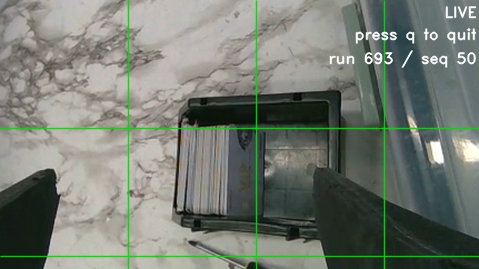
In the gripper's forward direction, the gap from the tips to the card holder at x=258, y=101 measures 0.178 m.
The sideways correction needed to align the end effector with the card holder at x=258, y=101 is 0.058 m right.
